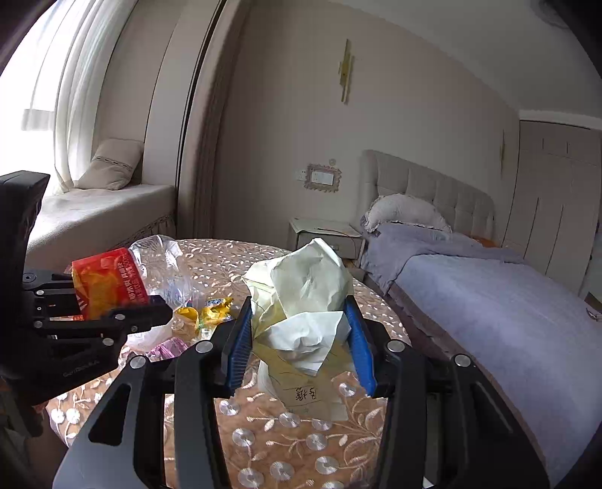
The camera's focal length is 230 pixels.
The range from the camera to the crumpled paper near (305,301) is 0.103 metres.
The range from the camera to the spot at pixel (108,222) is 0.530 metres.
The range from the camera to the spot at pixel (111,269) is 0.128 metres.
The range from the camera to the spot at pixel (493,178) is 1.995 metres.
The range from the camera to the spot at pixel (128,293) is 0.131 metres.
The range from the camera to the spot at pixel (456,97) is 1.607 metres.
